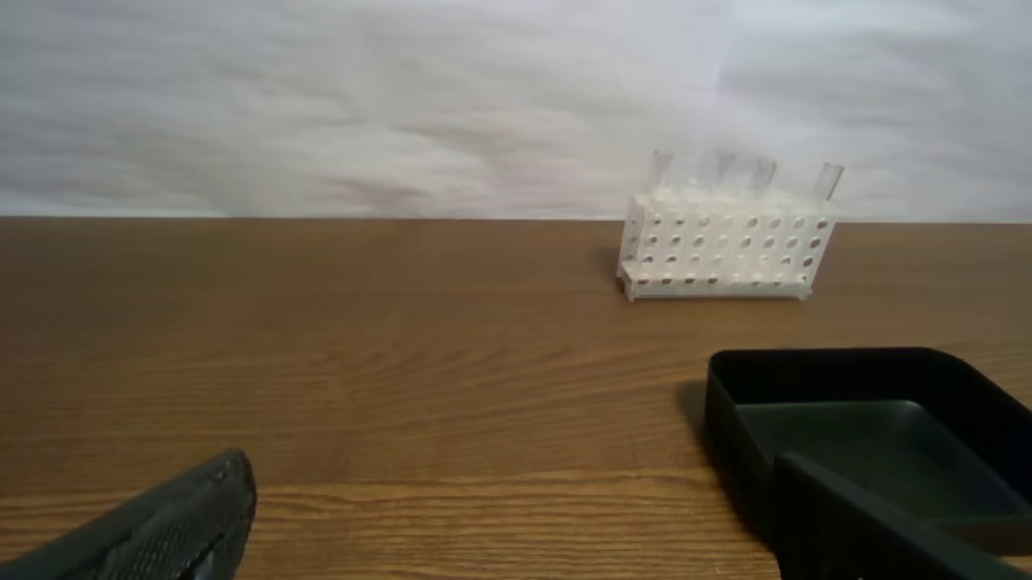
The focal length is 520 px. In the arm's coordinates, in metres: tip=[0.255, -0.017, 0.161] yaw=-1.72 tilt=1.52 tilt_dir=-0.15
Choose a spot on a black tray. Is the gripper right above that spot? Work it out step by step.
Black tray: pixel (890, 413)
Where the gripper would land: below the picture
Gap right in the picture ≈ 0.269 m
Gap up in the picture ≈ 0.229 m
Picture right, in the arm's axes = (cos(yaw), sin(yaw)) = (cos(-1.72), sin(-1.72)) = (-0.149, -0.989)
Picture up, in the arm's axes = (-sin(yaw), cos(yaw)) = (0.989, -0.149)
Move = gap right × picture right + gap up × picture up = 0.269 × (-0.149, -0.989) + 0.229 × (0.989, -0.149) = (0.186, -0.300) m
Goal = tip + move = (0.255, -0.017) + (0.186, -0.300) = (0.441, -0.317) m
Distance to move = √(0.186² + (-0.300)²) = 0.353 m
Lined up (within 0.02 m)? 0.353 ≥ 0.02, so no
